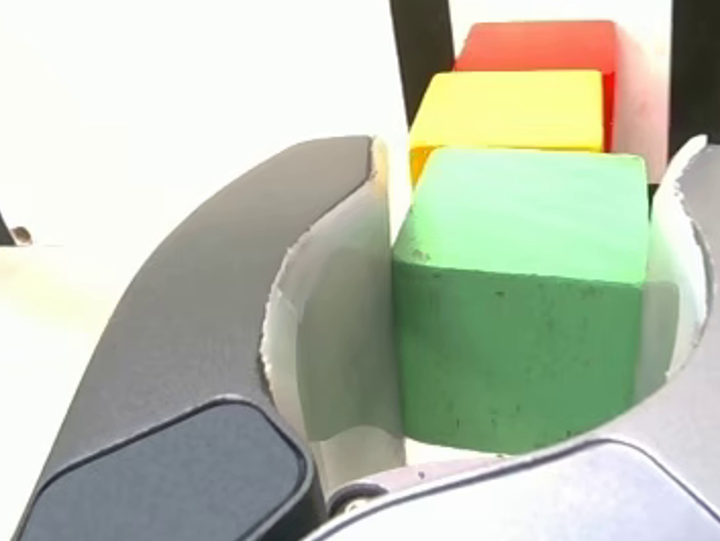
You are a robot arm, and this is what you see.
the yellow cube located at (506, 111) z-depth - 17 cm
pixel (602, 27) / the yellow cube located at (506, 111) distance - 7 cm
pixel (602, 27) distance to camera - 21 cm
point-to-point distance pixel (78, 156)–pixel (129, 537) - 25 cm
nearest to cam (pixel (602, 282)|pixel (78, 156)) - pixel (602, 282)
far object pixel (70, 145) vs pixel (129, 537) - pixel (70, 145)
